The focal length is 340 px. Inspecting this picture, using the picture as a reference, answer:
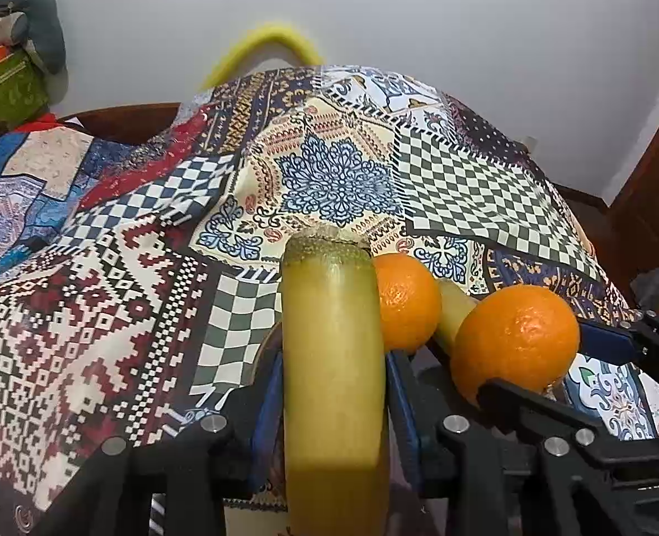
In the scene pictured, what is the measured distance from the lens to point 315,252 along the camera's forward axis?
0.112 metres

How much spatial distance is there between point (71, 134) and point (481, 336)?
838mm

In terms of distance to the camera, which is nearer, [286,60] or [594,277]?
[594,277]

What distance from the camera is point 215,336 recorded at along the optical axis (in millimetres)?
197

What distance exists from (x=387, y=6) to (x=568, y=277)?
1.159 meters

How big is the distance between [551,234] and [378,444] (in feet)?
1.181

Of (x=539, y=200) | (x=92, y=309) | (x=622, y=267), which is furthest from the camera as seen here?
(x=622, y=267)

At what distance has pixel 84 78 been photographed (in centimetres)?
96.6

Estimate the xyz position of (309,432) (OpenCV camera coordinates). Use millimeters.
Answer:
(-6, 50, 96)

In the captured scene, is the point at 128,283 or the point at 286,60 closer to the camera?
the point at 128,283

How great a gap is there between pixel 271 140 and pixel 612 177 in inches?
92.85

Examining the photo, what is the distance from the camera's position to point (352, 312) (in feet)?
0.352

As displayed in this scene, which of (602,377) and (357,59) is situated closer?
(602,377)

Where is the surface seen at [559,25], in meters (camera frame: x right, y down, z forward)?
(0.985, -1.056, 0.932)

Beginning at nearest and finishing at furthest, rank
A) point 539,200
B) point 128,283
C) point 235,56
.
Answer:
1. point 128,283
2. point 539,200
3. point 235,56

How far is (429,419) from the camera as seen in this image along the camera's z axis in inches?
3.14

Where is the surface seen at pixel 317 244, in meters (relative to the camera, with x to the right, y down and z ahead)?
(-0.004, -0.008, 0.114)

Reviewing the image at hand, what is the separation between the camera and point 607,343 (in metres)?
0.124

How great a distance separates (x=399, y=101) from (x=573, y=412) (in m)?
0.430

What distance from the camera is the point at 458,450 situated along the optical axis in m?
0.068

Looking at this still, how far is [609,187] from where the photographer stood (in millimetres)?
1645

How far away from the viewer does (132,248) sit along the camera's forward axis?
0.676ft

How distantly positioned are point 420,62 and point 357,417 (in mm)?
1394
